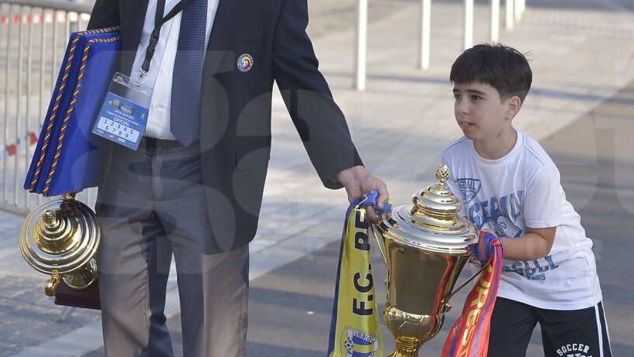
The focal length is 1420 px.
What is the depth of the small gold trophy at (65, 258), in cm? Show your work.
Edge pixels: (67, 194), (66, 306)
Physical size ≈ 33.5 cm
Size in the image = √((67 - 66)² + (306 - 194)²) = 112 px
Distance from the camera = focal length · physical size / size in the image = 1420 · 33.5 / 112 = 424.7 cm
